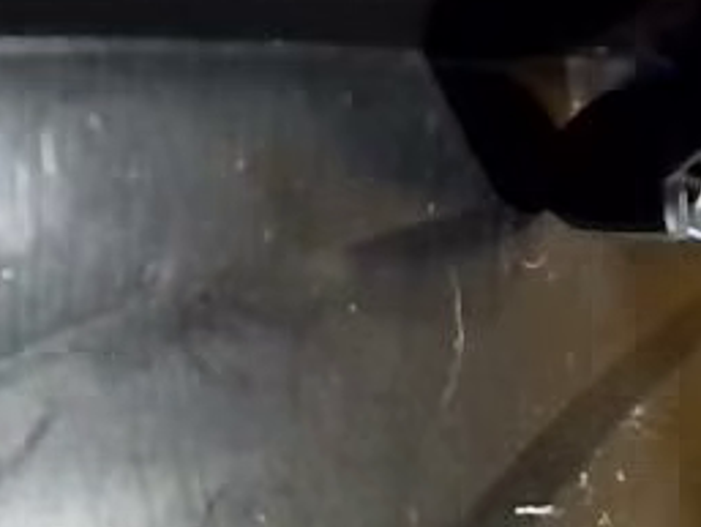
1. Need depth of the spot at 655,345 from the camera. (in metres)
Roughly 0.110 m
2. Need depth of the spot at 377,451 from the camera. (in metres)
Roughly 0.085 m
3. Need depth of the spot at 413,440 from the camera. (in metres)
Roughly 0.088 m
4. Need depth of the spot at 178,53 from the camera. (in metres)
Roughly 0.077 m
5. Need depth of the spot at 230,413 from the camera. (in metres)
Roughly 0.078 m
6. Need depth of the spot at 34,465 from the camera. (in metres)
Roughly 0.068 m
